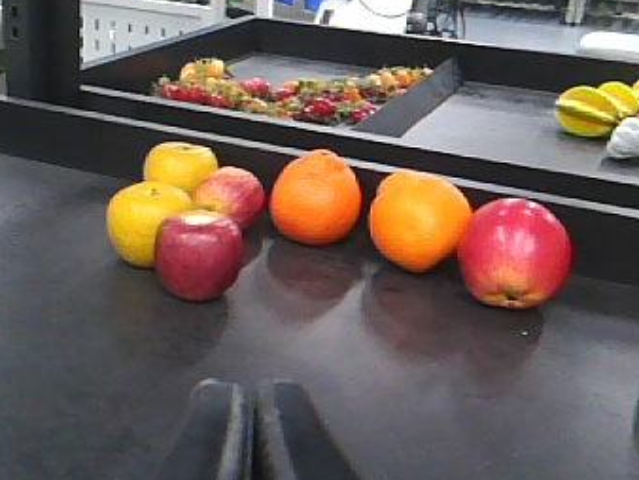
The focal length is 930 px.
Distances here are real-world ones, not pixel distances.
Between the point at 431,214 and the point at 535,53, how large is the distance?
0.923 meters

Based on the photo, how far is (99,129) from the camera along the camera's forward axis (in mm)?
1106

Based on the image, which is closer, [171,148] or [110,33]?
[171,148]

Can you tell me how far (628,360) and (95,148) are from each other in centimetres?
64.9

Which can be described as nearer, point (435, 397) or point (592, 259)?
point (435, 397)

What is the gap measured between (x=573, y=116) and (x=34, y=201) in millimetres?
825

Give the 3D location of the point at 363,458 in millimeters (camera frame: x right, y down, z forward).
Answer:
(28, 143, 621)

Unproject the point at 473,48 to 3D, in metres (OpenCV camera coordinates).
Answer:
(0.281, -0.353, 1.740)

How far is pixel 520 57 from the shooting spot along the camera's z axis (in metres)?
1.713

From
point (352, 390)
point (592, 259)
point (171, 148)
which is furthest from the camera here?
point (171, 148)

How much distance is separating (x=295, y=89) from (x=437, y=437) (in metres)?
1.001

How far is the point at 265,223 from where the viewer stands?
3.325 feet

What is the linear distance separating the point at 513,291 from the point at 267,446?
0.749 metres

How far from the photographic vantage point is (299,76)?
1.711 metres

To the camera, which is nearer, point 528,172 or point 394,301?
point 394,301

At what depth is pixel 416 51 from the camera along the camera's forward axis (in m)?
1.786

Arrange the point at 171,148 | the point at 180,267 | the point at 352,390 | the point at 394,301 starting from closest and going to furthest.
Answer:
the point at 352,390, the point at 180,267, the point at 394,301, the point at 171,148

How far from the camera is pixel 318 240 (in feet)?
3.113

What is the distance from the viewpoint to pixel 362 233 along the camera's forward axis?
3.311 ft

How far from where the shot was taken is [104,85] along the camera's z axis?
138.6 centimetres

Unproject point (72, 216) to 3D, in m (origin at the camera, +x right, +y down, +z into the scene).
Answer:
(-0.265, -0.025, 0.986)

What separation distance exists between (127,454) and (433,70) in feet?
3.748

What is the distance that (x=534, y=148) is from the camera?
136.7cm
